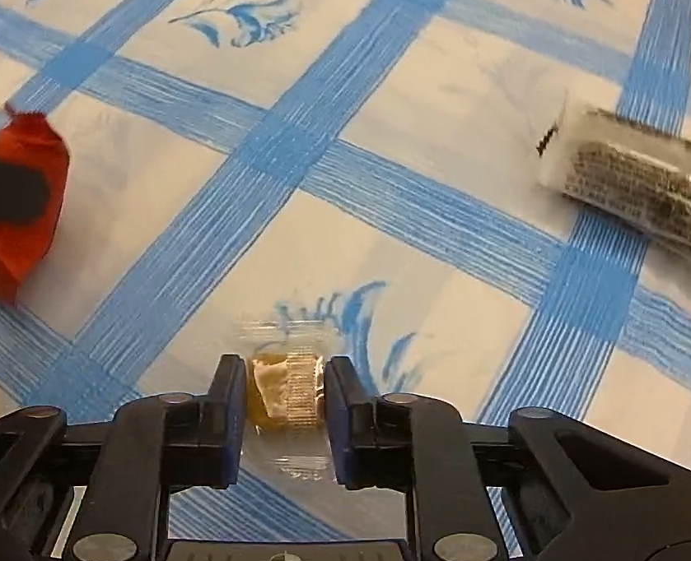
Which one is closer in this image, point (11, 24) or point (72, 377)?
point (72, 377)

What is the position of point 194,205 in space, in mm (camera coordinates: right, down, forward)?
(-53, -26, 210)

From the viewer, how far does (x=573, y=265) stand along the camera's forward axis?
195mm

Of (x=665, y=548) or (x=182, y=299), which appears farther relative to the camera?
(x=182, y=299)

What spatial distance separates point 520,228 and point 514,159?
0.029 m

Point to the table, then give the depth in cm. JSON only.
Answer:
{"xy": [368, 2], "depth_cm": 26.3}

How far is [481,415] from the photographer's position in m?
0.172

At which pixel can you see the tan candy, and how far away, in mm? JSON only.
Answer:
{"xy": [283, 389], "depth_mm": 147}

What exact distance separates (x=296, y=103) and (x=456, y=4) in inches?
3.80

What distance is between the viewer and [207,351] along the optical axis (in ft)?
0.603

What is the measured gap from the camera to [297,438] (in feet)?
0.547

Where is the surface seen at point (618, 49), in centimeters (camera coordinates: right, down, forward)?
(12.5, -10.0, 24.5)

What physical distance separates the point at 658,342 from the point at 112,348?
6.84 inches

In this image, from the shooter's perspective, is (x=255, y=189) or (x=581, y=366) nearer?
(x=581, y=366)

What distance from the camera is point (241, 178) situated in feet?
0.706

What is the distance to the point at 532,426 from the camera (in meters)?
0.089

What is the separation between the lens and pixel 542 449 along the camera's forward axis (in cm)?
8.2

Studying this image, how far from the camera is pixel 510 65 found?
241 millimetres

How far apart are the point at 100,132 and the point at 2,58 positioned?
3.66 inches
